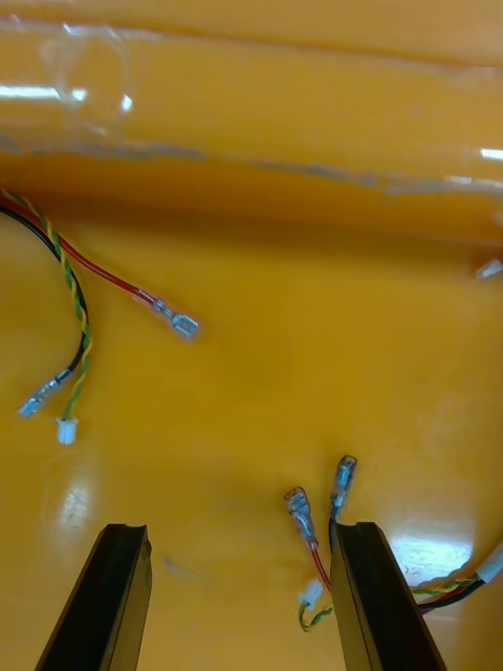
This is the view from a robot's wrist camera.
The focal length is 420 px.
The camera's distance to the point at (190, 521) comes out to 14.9 centimeters.
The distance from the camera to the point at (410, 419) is 13.6 centimeters.
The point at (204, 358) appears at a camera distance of 13.4 centimeters.
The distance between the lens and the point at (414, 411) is 13.5 centimeters.
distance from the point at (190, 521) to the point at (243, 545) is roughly 2.2 centimeters
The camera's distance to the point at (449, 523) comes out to 14.5 centimeters.
